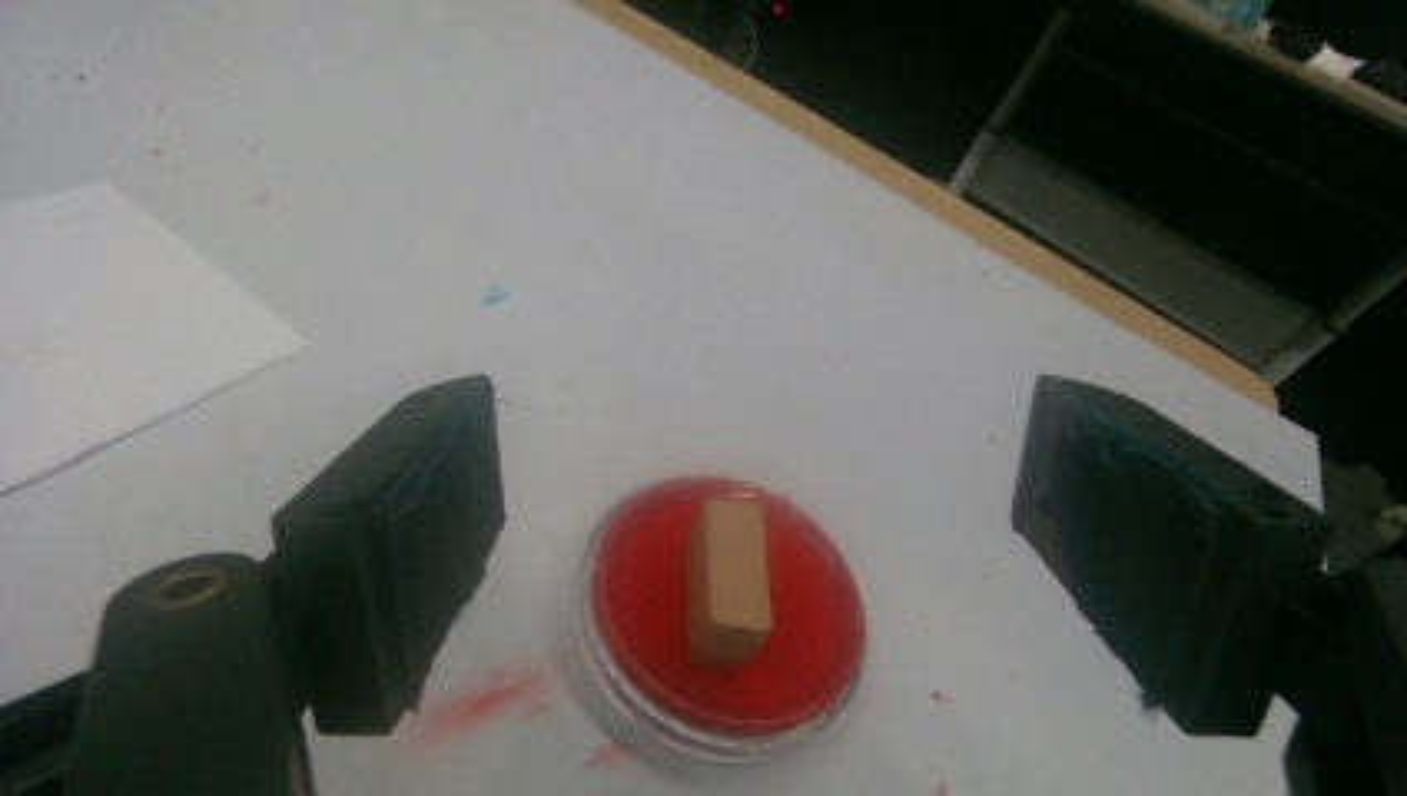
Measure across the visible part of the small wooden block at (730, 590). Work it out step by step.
Actual size: about 4.0 cm
Edges: (730, 502), (730, 668)
Size in pixels = 668 - 502 = 166 px
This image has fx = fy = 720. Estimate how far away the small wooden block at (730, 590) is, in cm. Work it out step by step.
Depth = focal length * actual size / size in pixels = 720 * 4.0 / 166 = 17.3 cm
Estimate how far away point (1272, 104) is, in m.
1.278
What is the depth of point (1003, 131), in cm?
154.5
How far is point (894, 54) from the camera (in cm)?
163.5
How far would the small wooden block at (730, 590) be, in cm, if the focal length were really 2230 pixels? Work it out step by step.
Depth = focal length * actual size / size in pixels = 2230 * 4.0 / 166 = 53.7 cm
